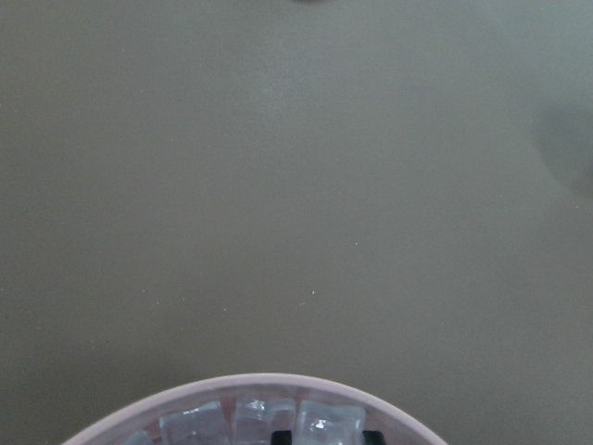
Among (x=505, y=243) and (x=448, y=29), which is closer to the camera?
(x=505, y=243)

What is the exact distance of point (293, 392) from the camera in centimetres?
16.7

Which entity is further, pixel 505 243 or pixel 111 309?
pixel 505 243

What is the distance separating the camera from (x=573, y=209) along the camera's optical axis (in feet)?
1.005

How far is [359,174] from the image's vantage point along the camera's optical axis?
282 millimetres

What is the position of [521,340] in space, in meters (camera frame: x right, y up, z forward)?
(0.140, -0.072, 0.268)

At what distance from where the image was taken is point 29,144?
0.248 metres

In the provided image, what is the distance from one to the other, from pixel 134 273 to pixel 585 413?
0.921 feet

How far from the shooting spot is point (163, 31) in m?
0.287

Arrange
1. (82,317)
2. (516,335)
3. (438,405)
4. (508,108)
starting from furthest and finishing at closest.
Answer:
(508,108), (516,335), (438,405), (82,317)

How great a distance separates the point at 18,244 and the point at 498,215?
11.56 inches

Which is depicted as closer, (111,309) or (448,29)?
(111,309)

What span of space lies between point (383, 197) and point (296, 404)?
0.505ft

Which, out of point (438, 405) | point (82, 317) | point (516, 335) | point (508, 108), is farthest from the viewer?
point (508, 108)

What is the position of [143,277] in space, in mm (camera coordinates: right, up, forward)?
(-84, -29, 237)

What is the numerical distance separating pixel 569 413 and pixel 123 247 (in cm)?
28.1

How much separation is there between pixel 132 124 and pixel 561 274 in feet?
0.967

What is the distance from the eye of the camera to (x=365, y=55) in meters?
0.313

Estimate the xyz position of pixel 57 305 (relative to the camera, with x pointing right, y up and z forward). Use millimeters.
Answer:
(-125, -42, 225)

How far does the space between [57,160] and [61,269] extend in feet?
0.210

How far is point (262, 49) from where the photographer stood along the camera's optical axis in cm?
29.8

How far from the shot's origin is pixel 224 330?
0.775ft

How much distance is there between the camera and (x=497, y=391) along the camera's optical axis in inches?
10.04
